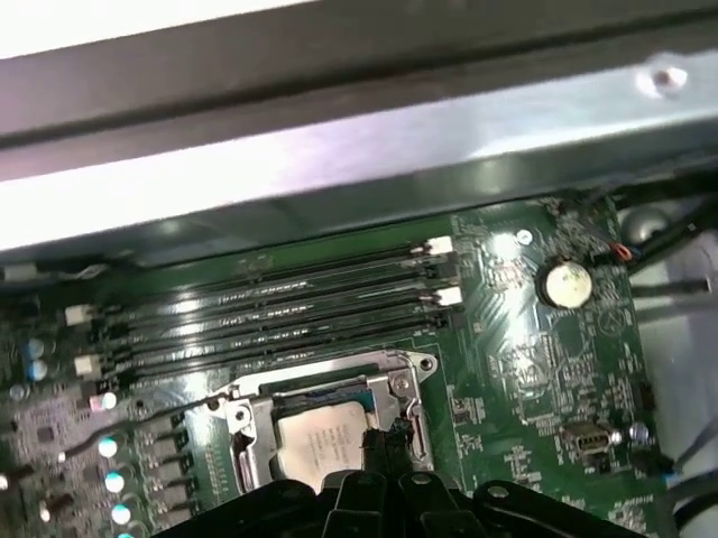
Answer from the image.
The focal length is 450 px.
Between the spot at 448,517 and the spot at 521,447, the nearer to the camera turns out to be the spot at 448,517.
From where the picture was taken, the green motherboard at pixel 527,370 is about 19.6 cm away.
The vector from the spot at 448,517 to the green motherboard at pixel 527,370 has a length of 12.2 cm.
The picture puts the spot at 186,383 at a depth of 19.4 cm.
